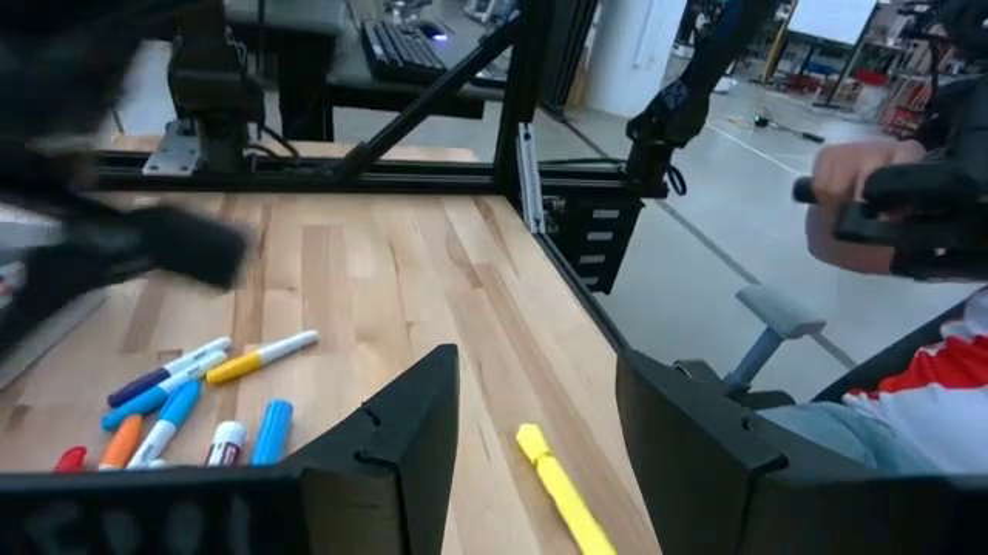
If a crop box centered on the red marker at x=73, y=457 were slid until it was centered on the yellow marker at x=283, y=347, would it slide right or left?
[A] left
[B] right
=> [B]
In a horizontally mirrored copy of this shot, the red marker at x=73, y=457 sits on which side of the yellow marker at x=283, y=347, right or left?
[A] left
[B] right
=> [B]
